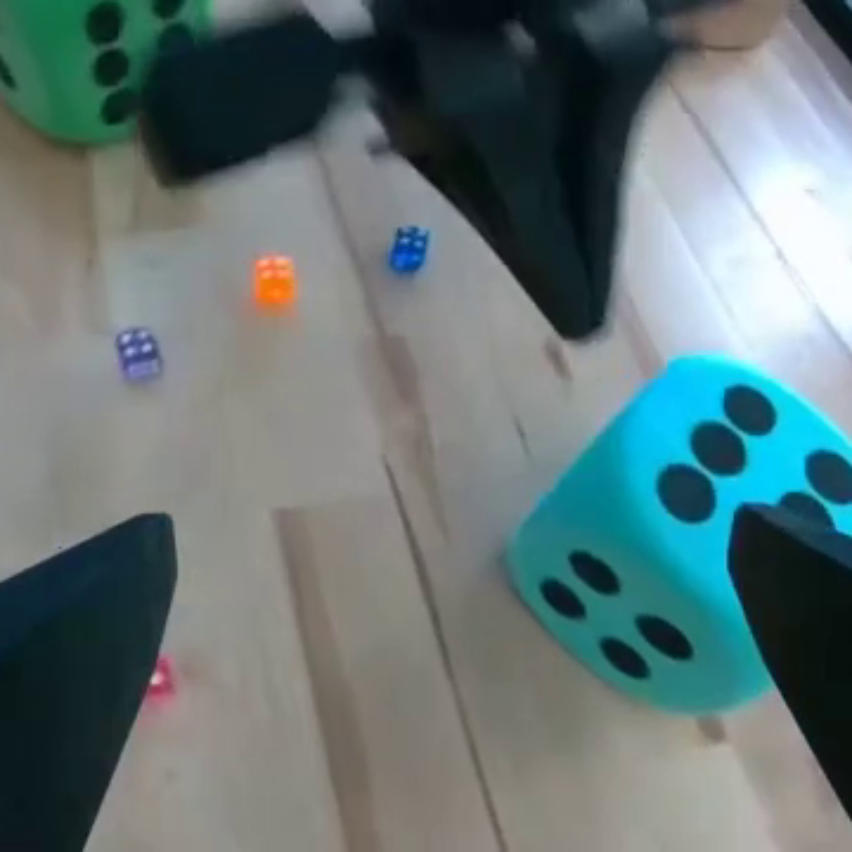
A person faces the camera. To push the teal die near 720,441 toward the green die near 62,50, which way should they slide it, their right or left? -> Right
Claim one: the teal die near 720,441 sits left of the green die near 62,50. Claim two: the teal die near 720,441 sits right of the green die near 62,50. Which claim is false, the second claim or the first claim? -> The first claim
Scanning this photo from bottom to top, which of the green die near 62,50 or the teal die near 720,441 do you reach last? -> The green die
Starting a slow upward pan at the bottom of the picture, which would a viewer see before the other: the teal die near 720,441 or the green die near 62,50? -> The teal die
